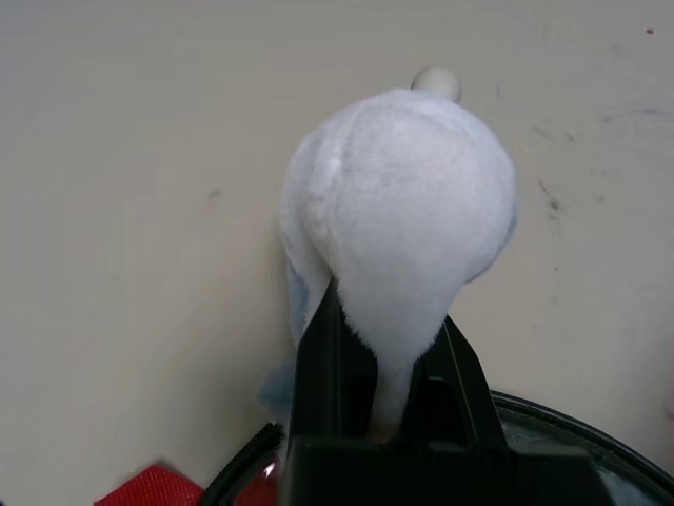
1. Estimate how far from the lens the soft white wad at (405, 212) is. Tell me briefly.
104 mm from the camera.
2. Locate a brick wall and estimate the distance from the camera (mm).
No brick wall in view, so I can't say.
